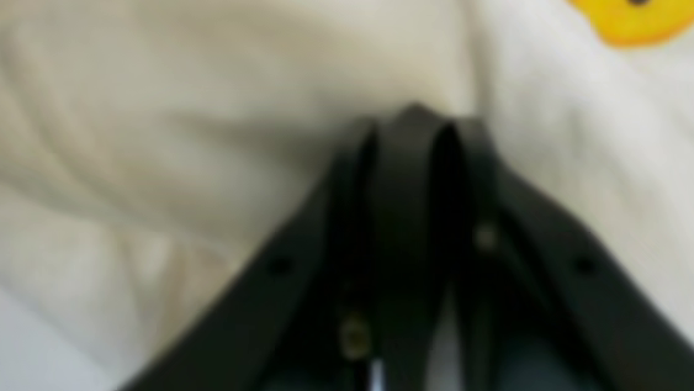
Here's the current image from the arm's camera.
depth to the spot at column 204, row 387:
67 millimeters
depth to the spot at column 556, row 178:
117 millimeters
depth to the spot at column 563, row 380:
73 millimeters
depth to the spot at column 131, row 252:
140 millimeters
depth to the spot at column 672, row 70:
112 millimeters
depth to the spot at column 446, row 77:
122 millimeters
